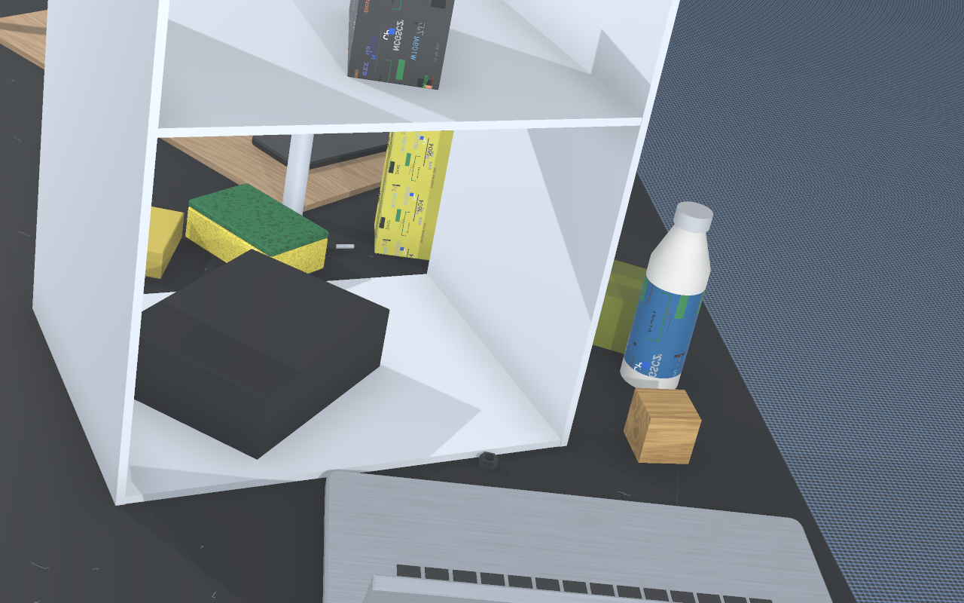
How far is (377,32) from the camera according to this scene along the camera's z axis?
105.2cm

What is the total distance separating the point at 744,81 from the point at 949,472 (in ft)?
6.48

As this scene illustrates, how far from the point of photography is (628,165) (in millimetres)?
1121

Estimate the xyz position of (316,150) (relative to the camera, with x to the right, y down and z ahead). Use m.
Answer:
(-0.167, -0.152, 1.594)

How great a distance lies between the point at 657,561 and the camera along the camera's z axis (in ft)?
3.65

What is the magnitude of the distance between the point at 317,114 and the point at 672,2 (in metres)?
0.25

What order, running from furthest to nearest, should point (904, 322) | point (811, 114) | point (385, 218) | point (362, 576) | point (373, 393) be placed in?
point (811, 114)
point (904, 322)
point (385, 218)
point (373, 393)
point (362, 576)

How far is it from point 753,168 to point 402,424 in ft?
10.09

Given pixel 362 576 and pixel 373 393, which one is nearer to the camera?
pixel 362 576

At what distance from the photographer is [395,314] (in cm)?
135.5

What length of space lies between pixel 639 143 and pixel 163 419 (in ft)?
1.31

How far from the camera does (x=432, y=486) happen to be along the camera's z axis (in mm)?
1141

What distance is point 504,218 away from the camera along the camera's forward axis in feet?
4.24

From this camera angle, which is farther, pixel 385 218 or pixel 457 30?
pixel 385 218

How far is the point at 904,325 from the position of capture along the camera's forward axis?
3.52 metres

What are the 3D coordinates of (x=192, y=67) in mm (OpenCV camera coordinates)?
(-189, -153, 1033)

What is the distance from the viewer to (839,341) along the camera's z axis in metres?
3.40
